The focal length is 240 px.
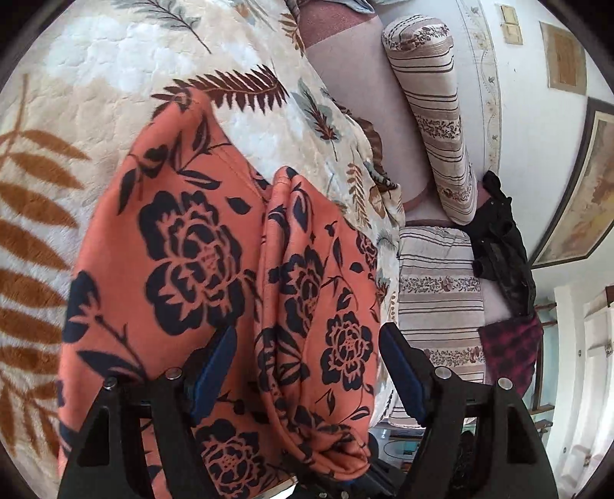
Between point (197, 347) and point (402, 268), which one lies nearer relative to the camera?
point (197, 347)

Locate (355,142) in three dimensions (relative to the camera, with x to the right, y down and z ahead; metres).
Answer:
(0.117, -0.289, 0.501)

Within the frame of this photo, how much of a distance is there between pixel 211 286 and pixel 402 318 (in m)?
0.757

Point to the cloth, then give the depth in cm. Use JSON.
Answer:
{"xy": [307, 269], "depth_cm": 15.8}

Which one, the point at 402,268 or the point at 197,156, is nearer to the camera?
the point at 197,156

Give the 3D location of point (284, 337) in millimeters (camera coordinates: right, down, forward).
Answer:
(-13, 44, 135)

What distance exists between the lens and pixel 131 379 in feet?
0.218

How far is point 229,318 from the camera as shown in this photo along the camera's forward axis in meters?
0.125

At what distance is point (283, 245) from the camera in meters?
0.153

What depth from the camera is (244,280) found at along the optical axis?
13.9 cm

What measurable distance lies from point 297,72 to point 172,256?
0.369 metres

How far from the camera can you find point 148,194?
8.4cm

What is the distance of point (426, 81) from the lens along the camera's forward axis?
1.145ft

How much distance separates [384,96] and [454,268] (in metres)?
0.638

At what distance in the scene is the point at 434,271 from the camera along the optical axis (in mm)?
764

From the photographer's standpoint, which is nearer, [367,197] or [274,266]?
[274,266]

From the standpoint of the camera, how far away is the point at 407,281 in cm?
77.4

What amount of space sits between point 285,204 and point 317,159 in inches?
7.26
